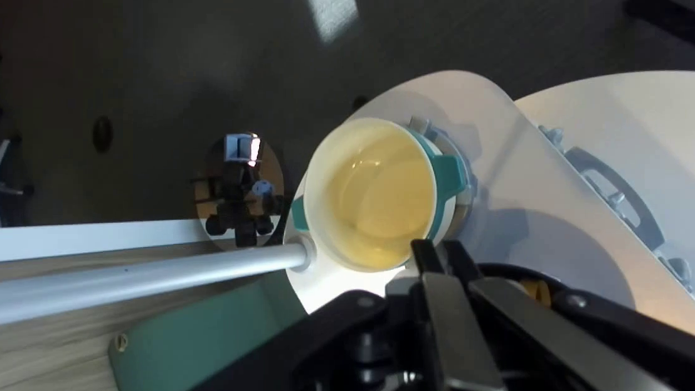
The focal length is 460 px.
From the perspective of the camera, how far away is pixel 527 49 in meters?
1.529

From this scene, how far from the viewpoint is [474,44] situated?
1.622 m

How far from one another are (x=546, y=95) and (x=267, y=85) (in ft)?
5.009

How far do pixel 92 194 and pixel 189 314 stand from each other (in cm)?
182.8

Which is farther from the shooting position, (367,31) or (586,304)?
(367,31)

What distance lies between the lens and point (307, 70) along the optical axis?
2000 mm

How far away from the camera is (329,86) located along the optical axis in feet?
6.352

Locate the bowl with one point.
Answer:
(501,271)

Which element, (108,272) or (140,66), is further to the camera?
(140,66)

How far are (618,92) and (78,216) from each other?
3062mm

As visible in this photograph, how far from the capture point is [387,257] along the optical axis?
39.7 centimetres

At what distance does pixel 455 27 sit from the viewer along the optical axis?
1.659 metres

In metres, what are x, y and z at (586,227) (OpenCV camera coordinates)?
(0.190, 0.026, 0.362)

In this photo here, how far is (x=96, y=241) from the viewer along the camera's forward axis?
153.3cm

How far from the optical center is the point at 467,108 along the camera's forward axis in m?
0.413

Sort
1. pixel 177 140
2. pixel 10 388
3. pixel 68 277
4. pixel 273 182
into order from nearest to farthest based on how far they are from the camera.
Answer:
pixel 68 277
pixel 10 388
pixel 273 182
pixel 177 140

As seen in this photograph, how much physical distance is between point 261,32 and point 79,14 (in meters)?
1.533

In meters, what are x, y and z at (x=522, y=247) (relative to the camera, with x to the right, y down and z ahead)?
(0.148, 0.044, 0.387)
